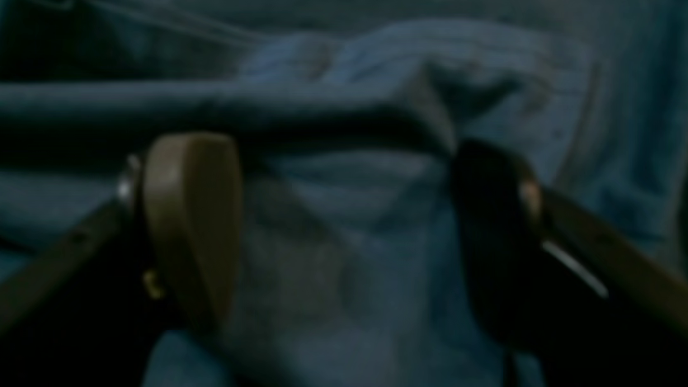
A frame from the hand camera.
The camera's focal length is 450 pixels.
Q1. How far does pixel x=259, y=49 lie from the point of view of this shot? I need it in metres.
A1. 0.116 m.

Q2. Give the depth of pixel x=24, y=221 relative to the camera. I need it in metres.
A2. 0.102 m.

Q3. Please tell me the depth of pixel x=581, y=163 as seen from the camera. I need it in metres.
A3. 0.112 m.

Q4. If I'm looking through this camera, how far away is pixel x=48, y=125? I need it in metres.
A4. 0.103 m.

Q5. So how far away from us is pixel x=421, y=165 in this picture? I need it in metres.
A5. 0.105 m.

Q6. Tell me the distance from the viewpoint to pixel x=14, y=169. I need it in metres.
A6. 0.105 m.

